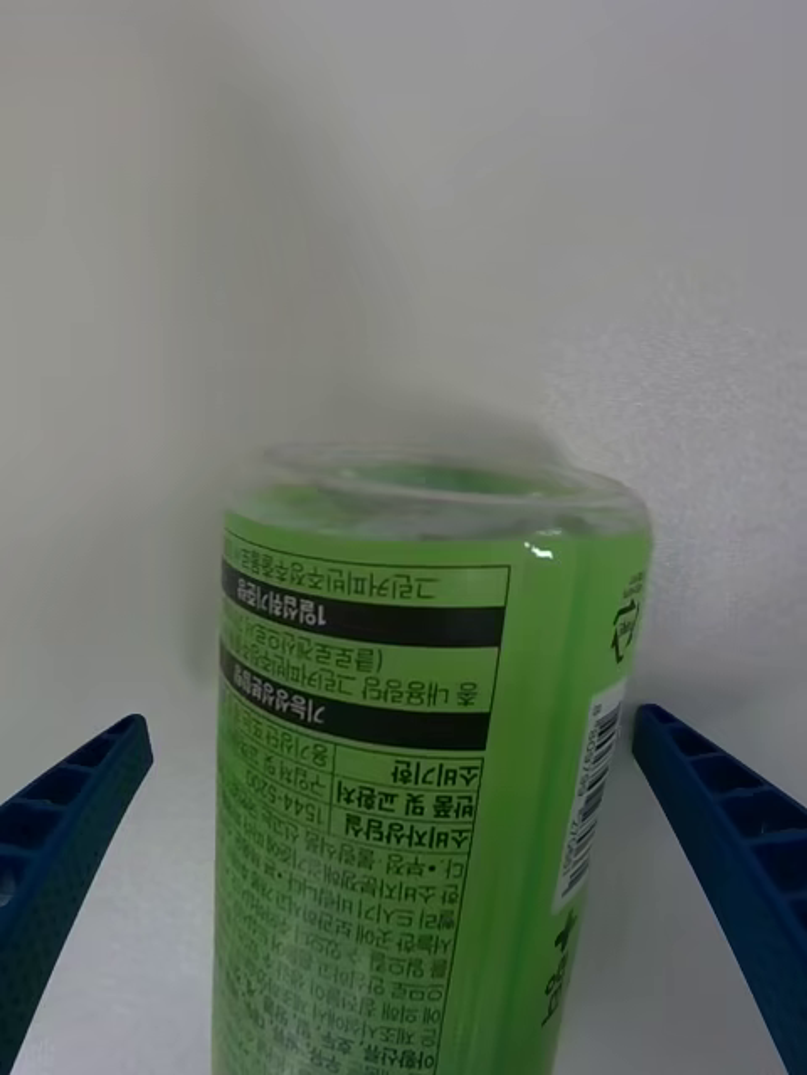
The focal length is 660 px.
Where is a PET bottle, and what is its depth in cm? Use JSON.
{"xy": [427, 790], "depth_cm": 7.8}
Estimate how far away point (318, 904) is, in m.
0.09
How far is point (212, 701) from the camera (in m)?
0.14
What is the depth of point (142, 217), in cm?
12.7
